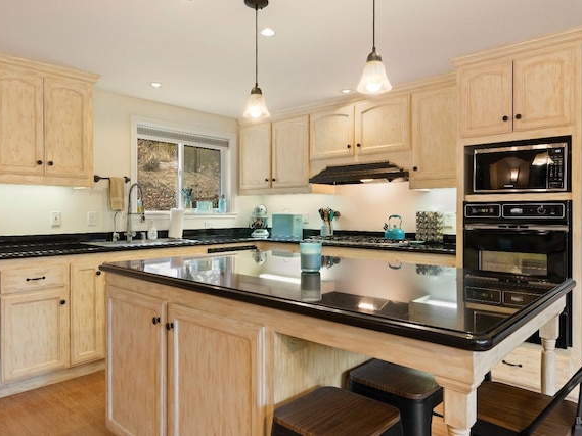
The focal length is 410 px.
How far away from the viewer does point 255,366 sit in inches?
56.1

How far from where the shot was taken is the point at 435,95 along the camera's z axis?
3.52 metres

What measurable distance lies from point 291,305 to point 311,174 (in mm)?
3212

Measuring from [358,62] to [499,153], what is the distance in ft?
3.99

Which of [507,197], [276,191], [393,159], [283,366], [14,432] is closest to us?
[283,366]

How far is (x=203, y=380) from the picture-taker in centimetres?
162

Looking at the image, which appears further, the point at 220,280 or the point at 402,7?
the point at 402,7

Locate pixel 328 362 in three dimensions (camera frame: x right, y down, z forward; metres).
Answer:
(0.15, 0.56, 1.59)

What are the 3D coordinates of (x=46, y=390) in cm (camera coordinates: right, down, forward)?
(-171, 121, 285)

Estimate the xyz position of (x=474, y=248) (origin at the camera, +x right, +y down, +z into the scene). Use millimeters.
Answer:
(1315, 221, 2989)

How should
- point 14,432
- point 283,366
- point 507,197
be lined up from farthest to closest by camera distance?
point 507,197
point 14,432
point 283,366

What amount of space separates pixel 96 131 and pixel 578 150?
3748 millimetres

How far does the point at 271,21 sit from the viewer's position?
248 centimetres

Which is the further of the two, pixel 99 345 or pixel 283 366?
pixel 99 345

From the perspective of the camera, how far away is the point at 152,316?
1842 millimetres

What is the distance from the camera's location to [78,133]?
330cm

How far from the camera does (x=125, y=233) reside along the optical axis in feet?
12.8

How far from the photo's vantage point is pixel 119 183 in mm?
3814

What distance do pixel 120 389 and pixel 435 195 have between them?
305 cm

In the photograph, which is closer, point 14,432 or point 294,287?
point 294,287

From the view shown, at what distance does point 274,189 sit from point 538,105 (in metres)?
2.69

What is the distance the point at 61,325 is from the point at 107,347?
107 cm

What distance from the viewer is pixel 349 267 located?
2.05m
